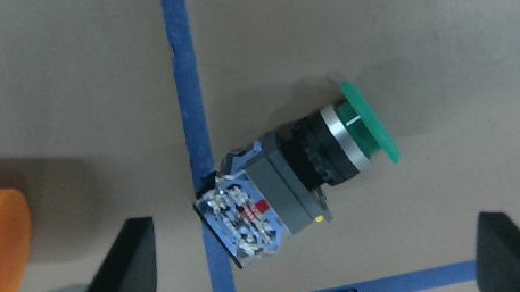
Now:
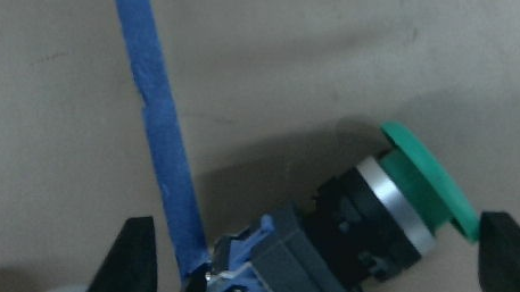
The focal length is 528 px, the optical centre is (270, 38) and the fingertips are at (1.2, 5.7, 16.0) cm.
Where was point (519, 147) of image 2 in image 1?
[440, 103]
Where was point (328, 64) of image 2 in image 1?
[306, 37]
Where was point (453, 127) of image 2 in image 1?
[393, 87]
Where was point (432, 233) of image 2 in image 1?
[367, 157]
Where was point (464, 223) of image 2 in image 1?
[389, 153]
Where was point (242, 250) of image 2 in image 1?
[240, 162]
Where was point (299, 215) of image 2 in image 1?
[279, 142]
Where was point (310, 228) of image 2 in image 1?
[286, 151]
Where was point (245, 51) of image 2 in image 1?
[248, 23]
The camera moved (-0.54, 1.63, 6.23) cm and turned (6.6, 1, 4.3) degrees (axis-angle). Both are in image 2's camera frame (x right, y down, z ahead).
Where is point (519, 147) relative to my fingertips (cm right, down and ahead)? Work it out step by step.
Same point in image 1: (440, 103)
Lens distortion: small
Without the rotation = (440, 103) rotated by (-6.6, -1, -4.3) degrees = (440, 152)
Disparity in x = 440 - 519 = -79 px
Pixels from centre = 440 - 270 = 170 px
Depth = (focal length * move right - pixels from centre * move ahead) / disparity = (528 * (-0.54) - 170 * 6.23) / (-79) = (-285.12 - 1059.1) / (-79) = -1344.22 / (-79) = 17.0 cm
Right of the camera = (x - centre x) * depth / focal length = (519 - 270) * 17.0 / 528 = 8.0 cm
Down from the camera = (y - centre y) * depth / focal length = (147 - 38) * 17.0 / 528 = 3.5 cm
From the fingertips = (right, down, depth) - fingertips = (8.0, 3.5, 17.0) - (1.2, 5.7, 16.0) = (6.8, -2.2, 1.0) cm
If I closed now, would that point be between the fingertips? no
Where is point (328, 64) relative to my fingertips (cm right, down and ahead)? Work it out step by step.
Same point in image 1: (306, 37)
Lens distortion: small
Without the rotation = (306, 37) rotated by (-6.6, -1, -4.3) degrees = (299, 96)
Disparity in y = 96 - 64 = 32 px
Pixels from centre = 96 - 38 = 58 px
Depth = (focal length * move down - pixels from centre * move ahead) / disparity = (528 * 1.63 - 58 * 6.23) / 32 = (860.64 - 361.34) / 32 = 499.3 / 32 = 15.6 cm
Right of the camera = (x - centre x) * depth / focal length = (328 - 270) * 15.6 / 528 = 1.7 cm
Down from the camera = (y - centre y) * depth / focal length = (64 - 38) * 15.6 / 528 = 0.8 cm
From the fingertips = (right, down, depth) - fingertips = (1.7, 0.8, 15.6) - (1.2, 5.7, 16.0) = (0.5, -4.9, -0.4) cm
If I closed now, would that point be between the fingertips? no
